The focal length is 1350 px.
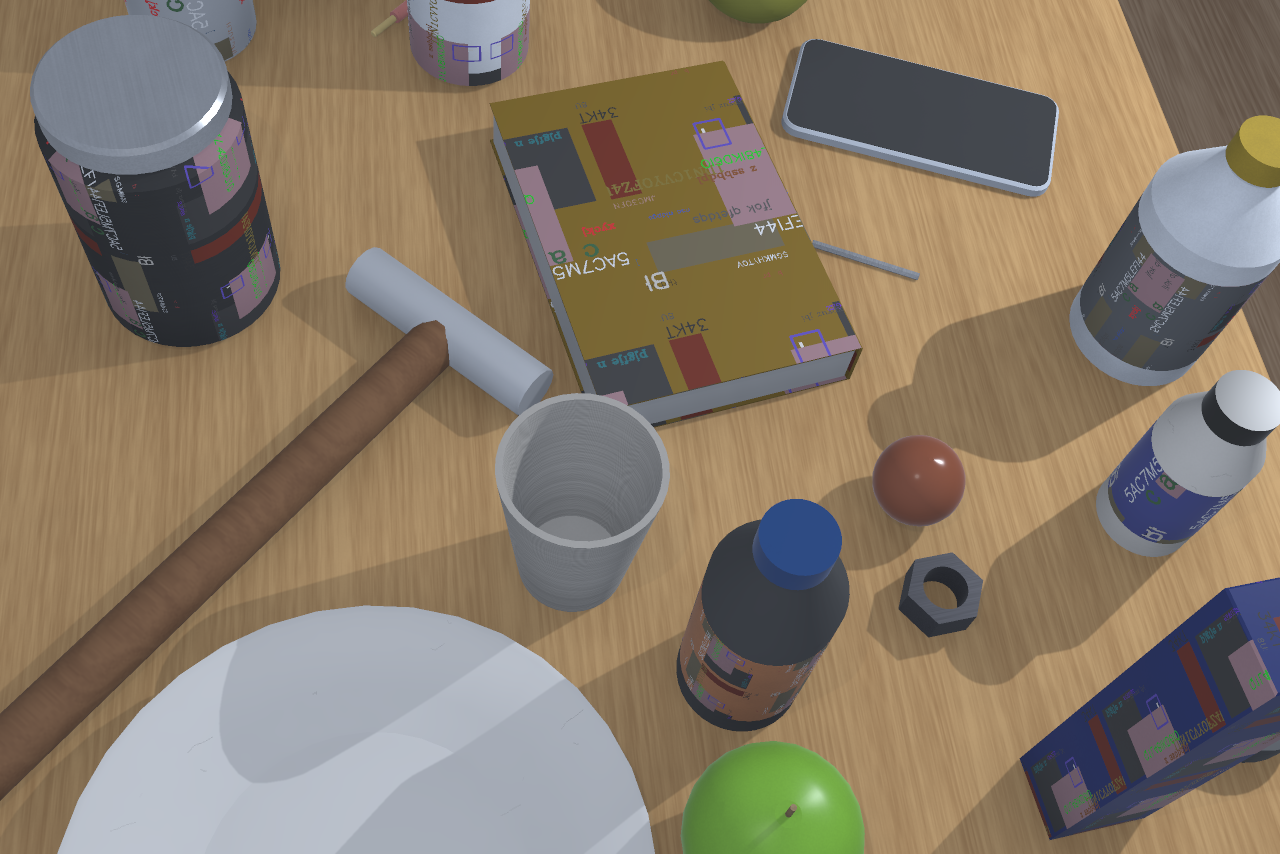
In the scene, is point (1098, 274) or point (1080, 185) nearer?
point (1098, 274)

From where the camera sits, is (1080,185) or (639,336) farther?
(1080,185)

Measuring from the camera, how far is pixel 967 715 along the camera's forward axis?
23.59 inches

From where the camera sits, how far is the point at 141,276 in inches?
23.55

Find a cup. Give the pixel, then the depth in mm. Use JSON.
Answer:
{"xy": [579, 495], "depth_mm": 611}

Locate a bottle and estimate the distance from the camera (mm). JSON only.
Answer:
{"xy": [1184, 259], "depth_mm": 615}

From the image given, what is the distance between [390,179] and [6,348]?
20.8 centimetres

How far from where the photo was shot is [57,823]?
540mm

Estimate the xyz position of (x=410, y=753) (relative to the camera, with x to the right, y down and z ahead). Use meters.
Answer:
(-0.096, 0.137, 0.564)

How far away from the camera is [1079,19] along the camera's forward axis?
2.718 ft

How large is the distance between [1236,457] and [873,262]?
0.22m

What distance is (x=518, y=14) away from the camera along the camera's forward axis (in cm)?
72.1

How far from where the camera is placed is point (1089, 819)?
1.795 ft

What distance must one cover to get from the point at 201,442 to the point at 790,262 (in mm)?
299

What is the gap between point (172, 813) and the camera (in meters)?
0.54

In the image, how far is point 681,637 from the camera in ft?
1.98

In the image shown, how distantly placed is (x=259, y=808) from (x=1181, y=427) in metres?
0.42

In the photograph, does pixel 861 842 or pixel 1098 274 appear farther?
pixel 1098 274

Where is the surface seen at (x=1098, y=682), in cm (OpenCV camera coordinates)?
(20.8, 11.6, 61.3)
